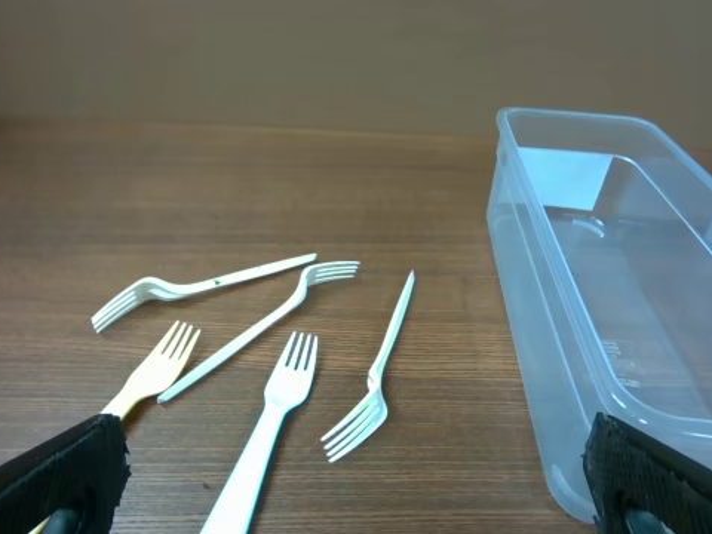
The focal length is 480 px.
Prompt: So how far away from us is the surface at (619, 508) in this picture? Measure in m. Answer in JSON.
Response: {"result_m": 0.083}

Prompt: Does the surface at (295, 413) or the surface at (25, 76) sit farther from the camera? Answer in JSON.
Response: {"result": "surface at (25, 76)"}

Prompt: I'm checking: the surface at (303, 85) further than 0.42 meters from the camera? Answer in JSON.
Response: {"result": true}

